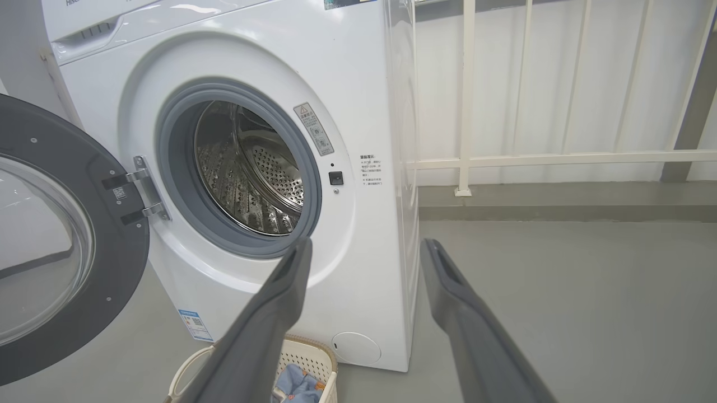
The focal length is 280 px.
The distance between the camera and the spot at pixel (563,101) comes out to 101.9 centimeters.
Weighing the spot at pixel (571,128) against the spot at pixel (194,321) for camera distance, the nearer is the spot at pixel (194,321).
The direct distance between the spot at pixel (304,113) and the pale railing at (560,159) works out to 110.5 centimeters.
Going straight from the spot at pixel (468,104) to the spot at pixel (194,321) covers 114.0 centimeters.
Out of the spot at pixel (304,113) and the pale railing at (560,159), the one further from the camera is the pale railing at (560,159).
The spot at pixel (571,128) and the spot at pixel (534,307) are 72.2 centimeters apart.
